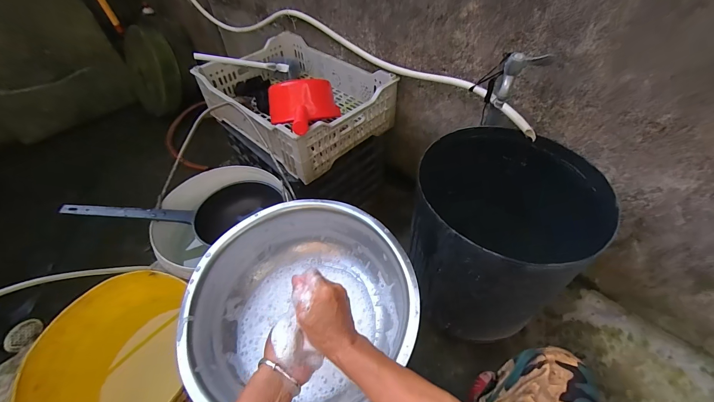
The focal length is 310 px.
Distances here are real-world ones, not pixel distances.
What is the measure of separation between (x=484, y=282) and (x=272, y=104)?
27.20 inches

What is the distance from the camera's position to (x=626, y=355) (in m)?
0.809

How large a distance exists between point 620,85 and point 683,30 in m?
0.111

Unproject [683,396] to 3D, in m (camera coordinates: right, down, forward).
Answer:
(0.769, 0.460, 0.739)

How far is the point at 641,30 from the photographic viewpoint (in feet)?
1.767

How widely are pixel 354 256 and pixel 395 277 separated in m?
0.111

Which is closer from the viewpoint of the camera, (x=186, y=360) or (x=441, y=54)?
(x=186, y=360)

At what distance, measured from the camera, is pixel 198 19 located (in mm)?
1683

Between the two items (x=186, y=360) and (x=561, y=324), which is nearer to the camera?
(x=186, y=360)

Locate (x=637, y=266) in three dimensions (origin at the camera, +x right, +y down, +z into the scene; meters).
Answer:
(0.706, 0.164, 0.790)

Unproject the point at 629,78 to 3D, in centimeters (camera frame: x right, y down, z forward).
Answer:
(51.0, -22.8, 58.8)

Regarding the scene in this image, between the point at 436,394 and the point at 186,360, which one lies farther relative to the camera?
the point at 186,360

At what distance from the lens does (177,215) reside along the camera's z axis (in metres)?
0.717

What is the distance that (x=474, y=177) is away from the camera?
71.5 cm

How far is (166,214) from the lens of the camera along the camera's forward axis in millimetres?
709

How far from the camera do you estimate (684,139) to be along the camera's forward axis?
1.915 ft

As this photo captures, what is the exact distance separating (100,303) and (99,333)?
66 millimetres

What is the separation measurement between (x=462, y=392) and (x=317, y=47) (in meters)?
1.135

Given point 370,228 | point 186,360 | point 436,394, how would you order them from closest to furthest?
1. point 436,394
2. point 186,360
3. point 370,228

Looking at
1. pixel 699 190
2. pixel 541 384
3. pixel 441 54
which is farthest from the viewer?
pixel 441 54

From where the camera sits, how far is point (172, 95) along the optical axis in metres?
1.771

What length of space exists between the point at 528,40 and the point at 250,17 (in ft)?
3.684

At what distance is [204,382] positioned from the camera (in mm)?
433
